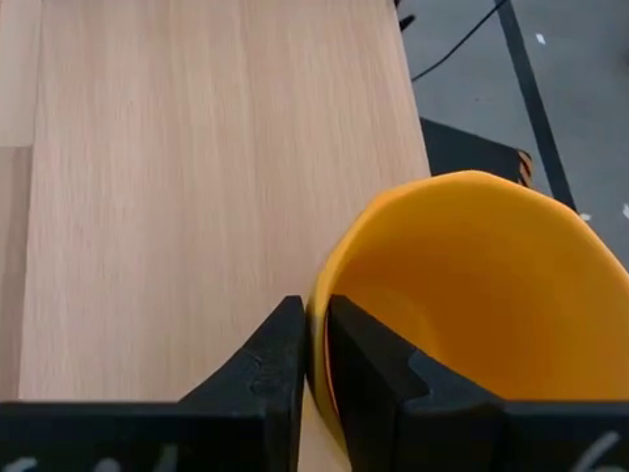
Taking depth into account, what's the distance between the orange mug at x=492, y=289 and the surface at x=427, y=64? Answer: 162.0 centimeters
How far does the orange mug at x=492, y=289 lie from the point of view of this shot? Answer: 14.1 centimeters
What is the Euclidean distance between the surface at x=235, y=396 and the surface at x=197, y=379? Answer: 12.7 centimeters
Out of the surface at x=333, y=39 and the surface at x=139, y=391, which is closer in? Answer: The surface at x=139, y=391
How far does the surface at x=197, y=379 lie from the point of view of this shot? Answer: 17.3 centimeters
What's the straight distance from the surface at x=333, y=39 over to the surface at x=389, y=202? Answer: 15.3 centimeters
